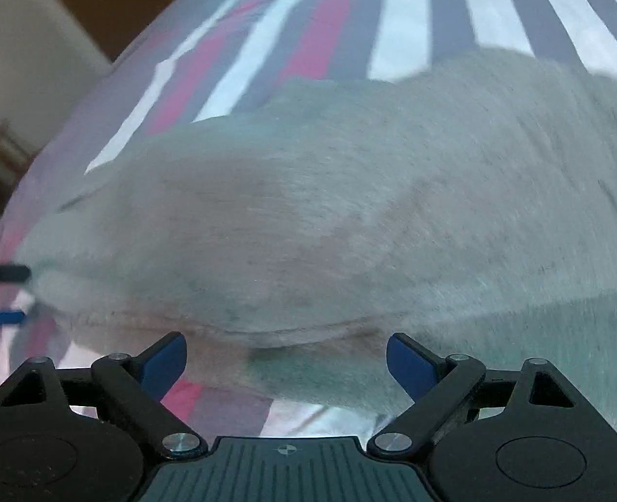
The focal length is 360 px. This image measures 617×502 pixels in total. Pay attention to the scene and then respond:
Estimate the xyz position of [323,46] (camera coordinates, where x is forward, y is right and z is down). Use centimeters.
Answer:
(31.5, 1.7, -20.0)

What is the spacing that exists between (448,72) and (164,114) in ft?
1.009

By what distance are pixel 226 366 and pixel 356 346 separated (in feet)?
0.202

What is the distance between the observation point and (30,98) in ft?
5.254

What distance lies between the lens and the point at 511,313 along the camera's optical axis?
0.445ft

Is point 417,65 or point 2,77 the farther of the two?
point 2,77

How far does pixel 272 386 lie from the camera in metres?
0.149

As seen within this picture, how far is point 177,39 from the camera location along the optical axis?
559 mm

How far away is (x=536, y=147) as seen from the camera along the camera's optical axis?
16.6cm

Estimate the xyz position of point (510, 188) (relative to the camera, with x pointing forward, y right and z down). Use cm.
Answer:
(15.8, 10.1, -3.1)

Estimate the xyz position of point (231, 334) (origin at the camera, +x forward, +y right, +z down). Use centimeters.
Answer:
(16.4, -3.6, 3.9)

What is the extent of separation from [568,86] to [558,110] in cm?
3.3

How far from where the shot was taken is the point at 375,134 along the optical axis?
7.54 inches

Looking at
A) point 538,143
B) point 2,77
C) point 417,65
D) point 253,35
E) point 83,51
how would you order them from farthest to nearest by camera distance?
point 83,51 → point 2,77 → point 253,35 → point 417,65 → point 538,143

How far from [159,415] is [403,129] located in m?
0.178

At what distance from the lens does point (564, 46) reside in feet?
0.660

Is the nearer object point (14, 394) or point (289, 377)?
point (14, 394)

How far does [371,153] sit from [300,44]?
228 millimetres

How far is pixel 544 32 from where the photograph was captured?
217mm

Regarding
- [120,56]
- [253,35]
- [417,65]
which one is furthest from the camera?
[120,56]

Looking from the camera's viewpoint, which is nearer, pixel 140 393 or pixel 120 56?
pixel 140 393

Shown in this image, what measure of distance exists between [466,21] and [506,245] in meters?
0.238

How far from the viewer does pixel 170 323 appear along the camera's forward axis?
0.589 ft
